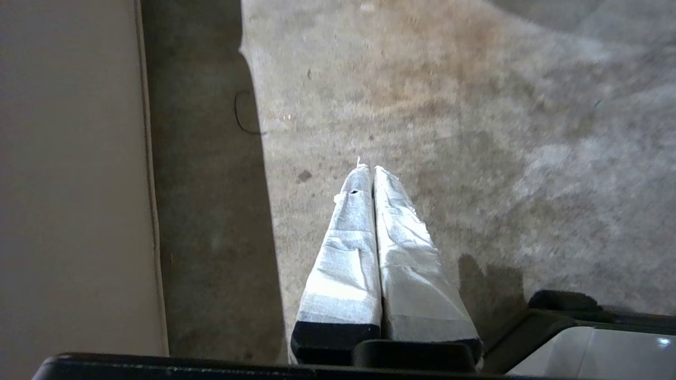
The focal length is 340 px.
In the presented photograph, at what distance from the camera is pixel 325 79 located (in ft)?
2.070

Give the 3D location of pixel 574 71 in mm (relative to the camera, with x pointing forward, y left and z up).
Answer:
(618, -433, 231)

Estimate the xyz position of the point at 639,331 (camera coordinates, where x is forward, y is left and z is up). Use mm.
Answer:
(334, -297, -132)

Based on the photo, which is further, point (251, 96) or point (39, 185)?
point (251, 96)

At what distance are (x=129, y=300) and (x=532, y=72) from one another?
72.4 centimetres

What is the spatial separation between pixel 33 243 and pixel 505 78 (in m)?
0.698

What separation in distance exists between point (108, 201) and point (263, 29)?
1.449 ft

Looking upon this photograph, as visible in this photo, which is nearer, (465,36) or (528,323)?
(528,323)

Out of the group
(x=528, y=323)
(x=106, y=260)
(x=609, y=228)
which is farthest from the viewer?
(x=609, y=228)

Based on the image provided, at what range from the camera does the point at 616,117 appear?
0.607 m

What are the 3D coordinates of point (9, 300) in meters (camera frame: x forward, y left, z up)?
(0.238, 0.231, -0.073)

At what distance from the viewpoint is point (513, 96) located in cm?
61.7

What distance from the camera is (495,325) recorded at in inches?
22.79

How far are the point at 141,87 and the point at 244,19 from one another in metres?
0.277

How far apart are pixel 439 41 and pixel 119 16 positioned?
51.3 cm

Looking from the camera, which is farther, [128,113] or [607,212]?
[607,212]

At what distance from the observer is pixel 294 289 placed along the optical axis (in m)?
0.592

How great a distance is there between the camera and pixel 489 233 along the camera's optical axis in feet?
1.951

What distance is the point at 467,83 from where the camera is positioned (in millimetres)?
622

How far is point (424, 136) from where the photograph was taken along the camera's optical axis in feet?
2.016

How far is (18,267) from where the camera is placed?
248 mm

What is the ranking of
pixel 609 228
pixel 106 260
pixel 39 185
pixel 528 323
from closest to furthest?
1. pixel 39 185
2. pixel 106 260
3. pixel 528 323
4. pixel 609 228

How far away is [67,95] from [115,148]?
0.253 feet
